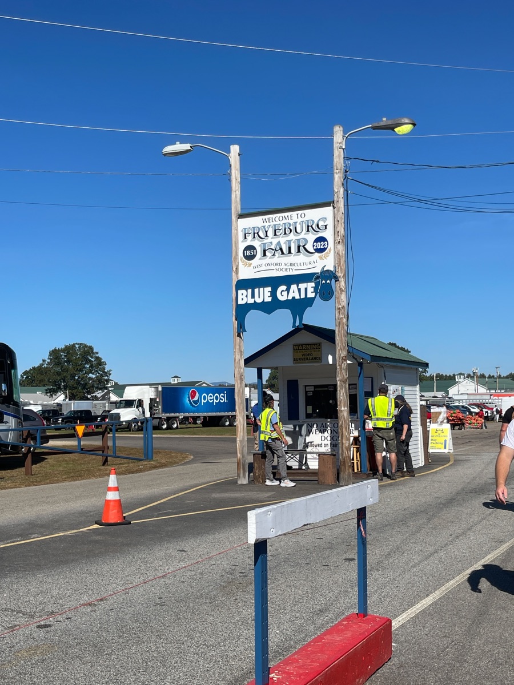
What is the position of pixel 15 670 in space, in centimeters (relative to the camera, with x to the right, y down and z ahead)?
(-153, 208, 475)

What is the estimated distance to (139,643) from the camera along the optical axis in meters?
5.21

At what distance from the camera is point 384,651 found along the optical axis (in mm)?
4770

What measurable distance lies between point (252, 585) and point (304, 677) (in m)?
3.11

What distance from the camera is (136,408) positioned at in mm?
50750

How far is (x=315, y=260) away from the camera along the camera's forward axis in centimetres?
1564

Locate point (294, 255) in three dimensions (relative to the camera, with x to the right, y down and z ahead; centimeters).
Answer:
(79, -185, 1585)

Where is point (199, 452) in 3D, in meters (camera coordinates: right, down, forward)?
(-2.16, 4.15, 28.17)

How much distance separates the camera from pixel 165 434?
43.6m

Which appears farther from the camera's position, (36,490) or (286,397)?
(286,397)

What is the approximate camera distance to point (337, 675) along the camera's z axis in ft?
13.4

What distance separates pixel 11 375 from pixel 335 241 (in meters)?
11.4

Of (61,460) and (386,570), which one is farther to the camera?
(61,460)

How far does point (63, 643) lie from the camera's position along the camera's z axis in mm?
5289

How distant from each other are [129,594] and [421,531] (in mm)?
4408

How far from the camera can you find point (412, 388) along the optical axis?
2127cm

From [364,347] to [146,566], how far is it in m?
11.5

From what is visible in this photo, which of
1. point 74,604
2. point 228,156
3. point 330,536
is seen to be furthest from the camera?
point 228,156

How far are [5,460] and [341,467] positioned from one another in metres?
13.0

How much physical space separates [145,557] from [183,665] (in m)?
3.61

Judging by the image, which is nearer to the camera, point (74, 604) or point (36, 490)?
point (74, 604)

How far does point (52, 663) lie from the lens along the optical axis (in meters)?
4.86

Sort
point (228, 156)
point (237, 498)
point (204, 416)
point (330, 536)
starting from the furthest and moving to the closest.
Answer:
1. point (204, 416)
2. point (228, 156)
3. point (237, 498)
4. point (330, 536)
